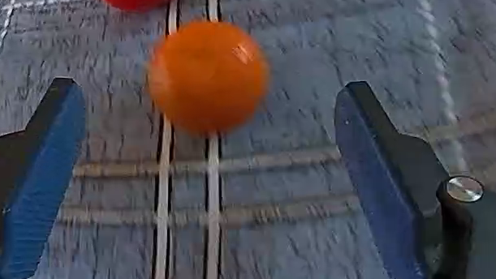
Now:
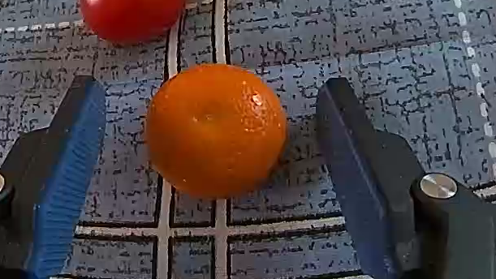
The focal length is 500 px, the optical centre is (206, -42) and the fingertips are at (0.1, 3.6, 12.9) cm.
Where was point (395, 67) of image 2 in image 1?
[362, 28]
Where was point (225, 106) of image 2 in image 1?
[216, 61]
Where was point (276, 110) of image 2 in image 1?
[260, 64]
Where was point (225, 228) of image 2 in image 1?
[217, 164]
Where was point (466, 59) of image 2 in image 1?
[424, 22]
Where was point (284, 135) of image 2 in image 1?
[267, 83]
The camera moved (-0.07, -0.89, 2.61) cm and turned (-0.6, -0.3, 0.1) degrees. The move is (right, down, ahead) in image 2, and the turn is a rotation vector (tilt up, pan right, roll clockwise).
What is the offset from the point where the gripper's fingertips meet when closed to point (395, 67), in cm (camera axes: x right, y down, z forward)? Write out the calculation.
Match in image 1: (362, 28)
Lens distortion: too large to triangulate
Depth by eye ≈ 12.5 cm
Right of the camera ≈ 5.1 cm
Down from the camera ≈ 2.9 cm
From the fingertips = (right, down, depth) - fingertips = (5.1, 2.9, 12.5) - (0.1, 3.6, 12.9) = (5.0, -0.7, -0.4) cm
Between the fingers? maybe
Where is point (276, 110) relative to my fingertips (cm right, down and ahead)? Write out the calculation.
Match in image 1: (260, 64)
Lens distortion: too large to triangulate
Depth by eye ≈ 11.1 cm
Right of the camera = (x - centre x) · depth / focal length = (276 - 206) · 11.1 / 500 = 1.6 cm
Down from the camera = (y - centre y) · depth / focal length = (110 - (-42)) · 11.1 / 500 = 3.4 cm
From the fingertips = (right, down, depth) - fingertips = (1.6, 3.4, 11.1) - (0.1, 3.6, 12.9) = (1.5, -0.2, -1.8) cm
Between the fingers? yes
